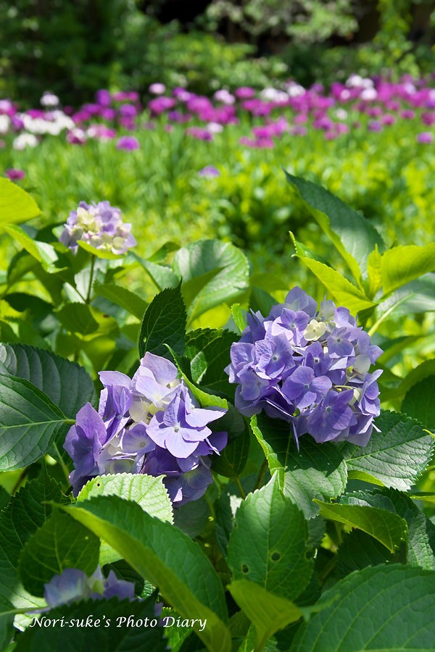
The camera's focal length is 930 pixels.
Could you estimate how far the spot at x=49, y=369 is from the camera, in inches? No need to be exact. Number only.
40
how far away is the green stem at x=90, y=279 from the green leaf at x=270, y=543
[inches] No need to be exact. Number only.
22
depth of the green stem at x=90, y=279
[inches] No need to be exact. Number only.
49
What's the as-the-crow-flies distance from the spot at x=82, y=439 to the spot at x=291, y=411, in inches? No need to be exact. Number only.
8
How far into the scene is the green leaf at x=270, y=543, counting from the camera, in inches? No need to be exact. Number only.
31
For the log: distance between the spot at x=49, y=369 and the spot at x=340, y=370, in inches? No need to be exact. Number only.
13
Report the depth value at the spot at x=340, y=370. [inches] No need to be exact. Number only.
35
